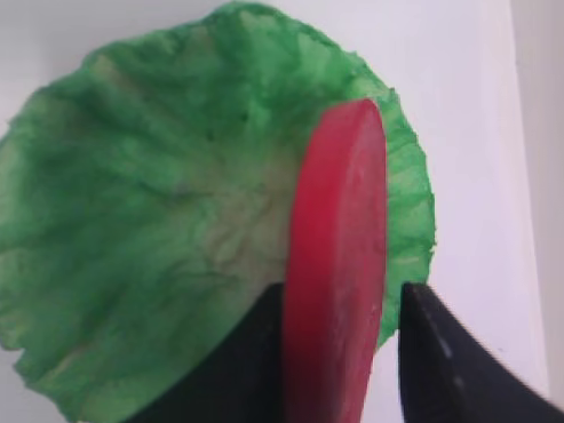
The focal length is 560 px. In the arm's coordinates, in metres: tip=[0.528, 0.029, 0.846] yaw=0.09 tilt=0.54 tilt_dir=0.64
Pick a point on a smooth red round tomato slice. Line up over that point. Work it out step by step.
Smooth red round tomato slice: at (332, 294)
Spot straight below the gripper: (286, 264)
Gap right in the image ≈ -0.018 m (as if seen from straight overhead; perspective puts the point's pixel right of the landing spot)
Gap up in the image ≈ 0.013 m (as if seen from straight overhead; perspective puts the point's pixel below the landing spot)
Image right, in the arm's axes = (cos(yaw), sin(yaw)) = (cos(0.09), sin(0.09)) = (0.996, 0.090)
Image up, in the arm's axes = (-sin(yaw), cos(yaw)) = (-0.090, 0.996)
Move = gap right × image right + gap up × image up = -0.018 × (0.996, 0.090) + 0.013 × (-0.090, 0.996) = (-0.019, 0.011) m
Target = tip + move = (0.528, 0.029) + (-0.019, 0.011) = (0.509, 0.040) m
Distance to move = √((-0.019)² + 0.011²) = 0.022 m
Lined up already (within 0.02 m)? 0.022 ≥ 0.02, so no
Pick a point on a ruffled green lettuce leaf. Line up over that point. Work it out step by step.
Ruffled green lettuce leaf: at (151, 236)
Spot straight below the gripper: (286, 264)
Gap right in the image ≈ -0.035 m
Gap up in the image ≈ 0.011 m
Image right, in the arm's axes = (cos(yaw), sin(yaw)) = (cos(0.09), sin(0.09)) = (0.996, 0.090)
Image up, in the arm's axes = (-sin(yaw), cos(yaw)) = (-0.090, 0.996)
Move = gap right × image right + gap up × image up = -0.035 × (0.996, 0.090) + 0.011 × (-0.090, 0.996) = (-0.036, 0.008) m
Target = tip + move = (0.528, 0.029) + (-0.036, 0.008) = (0.492, 0.037) m
Distance to move = √((-0.036)² + 0.008²) = 0.037 m
Lined up already (within 0.02 m)? 0.037 ≥ 0.02, so no
